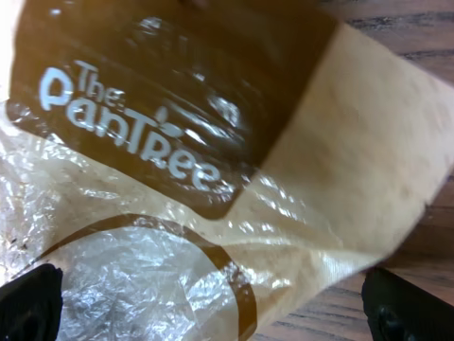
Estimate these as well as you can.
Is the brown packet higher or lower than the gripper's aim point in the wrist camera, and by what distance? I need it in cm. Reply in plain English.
In the gripper's frame, the brown packet's up/down displacement from the approach line is 3.5 centimetres up.

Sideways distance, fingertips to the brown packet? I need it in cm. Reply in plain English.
Measured sideways from the fingers, the position of the brown packet is 0.3 centimetres to the left.

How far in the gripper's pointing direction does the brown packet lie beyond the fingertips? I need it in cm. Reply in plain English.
To be level with the brown packet, the gripper must still advance 1.5 centimetres.

